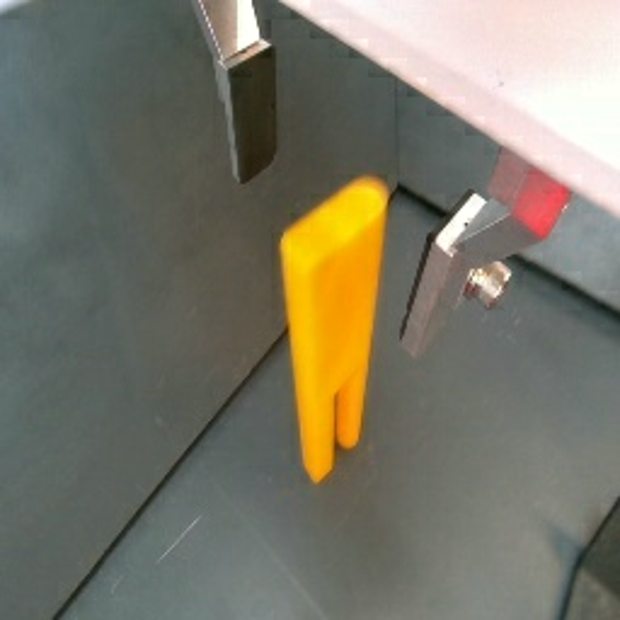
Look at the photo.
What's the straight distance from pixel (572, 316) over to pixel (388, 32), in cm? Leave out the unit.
28.1

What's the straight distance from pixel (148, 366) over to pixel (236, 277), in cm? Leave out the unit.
7.2

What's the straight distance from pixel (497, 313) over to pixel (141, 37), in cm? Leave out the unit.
28.7

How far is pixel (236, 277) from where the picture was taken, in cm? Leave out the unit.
26.4

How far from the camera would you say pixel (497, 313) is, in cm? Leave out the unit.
29.0

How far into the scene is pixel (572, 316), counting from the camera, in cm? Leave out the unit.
28.5

